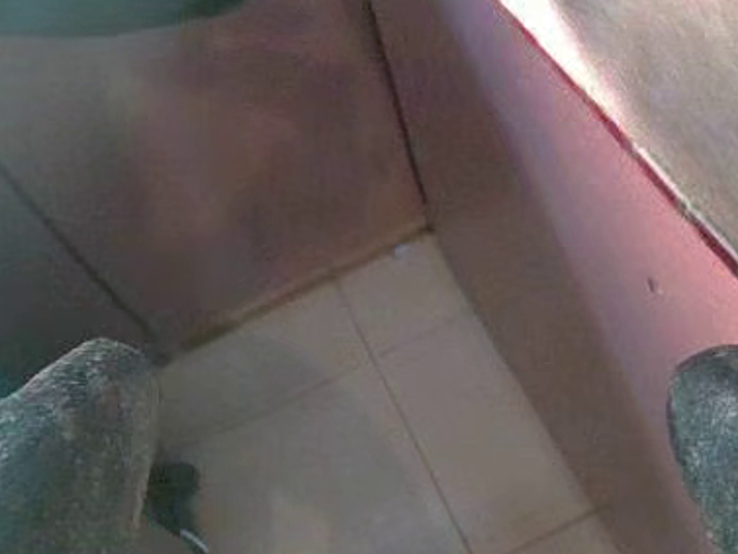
Q1. Need the closer of pixel 639,79 and pixel 388,472 to the camera.
A1. pixel 639,79

Q2. How much distance separates the camera from pixel 282,353? Roughly is fine.
A2. approximately 1018mm

Q3. Guess how far pixel 343,306 is from the lens. Roughly is fine.
A3. approximately 1034mm

Q4. For my depth test, please say which of pixel 584,4 and pixel 359,457 is the farther object.
A4. pixel 359,457

Q5. From this vantage point, how far off is pixel 36,462? Roughly is fine.
A5. approximately 69mm

Q6. Checking: how far is pixel 388,472 from pixel 282,353? Roughly is fine.
A6. approximately 224mm

Q7. I'm wondering how far pixel 584,4 is from pixel 343,306. Roughly is fine.
A7. approximately 893mm

